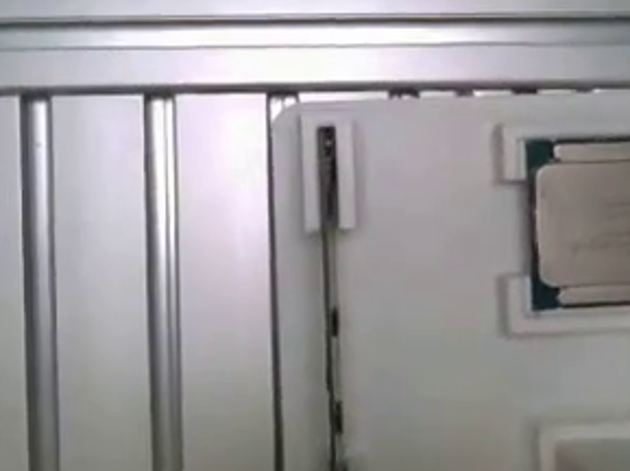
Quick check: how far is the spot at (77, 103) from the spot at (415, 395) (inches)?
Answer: 5.6 inches
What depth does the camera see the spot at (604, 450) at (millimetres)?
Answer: 263 millimetres
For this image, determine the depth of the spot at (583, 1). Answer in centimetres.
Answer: 27.8 centimetres
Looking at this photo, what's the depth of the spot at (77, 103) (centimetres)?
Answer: 27.7 centimetres
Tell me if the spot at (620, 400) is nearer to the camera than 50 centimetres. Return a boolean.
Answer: true
